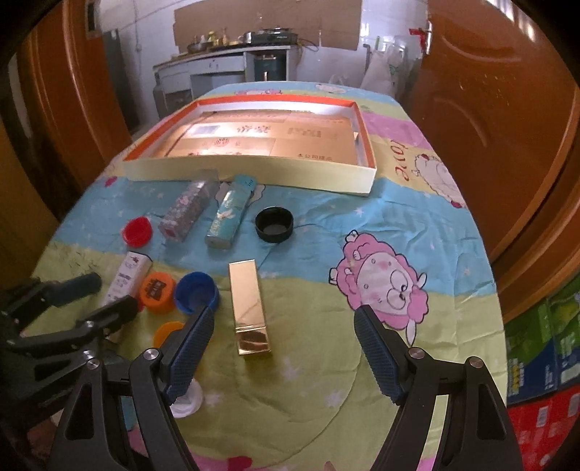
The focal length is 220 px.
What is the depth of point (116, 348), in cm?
11.9
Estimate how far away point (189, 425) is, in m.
0.09
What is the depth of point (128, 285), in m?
0.14
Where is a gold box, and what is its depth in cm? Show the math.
Pixel: (249, 308)
Opposite edges: (232, 310), (262, 305)
Apparent size = sqrt((262 - 232)^2 + (310 - 305)^2) = 30 px
Real size ≈ 1.8 cm
Depth = focal length * real size / apparent size = 220 * 1.8 / 30 = 13.2 cm
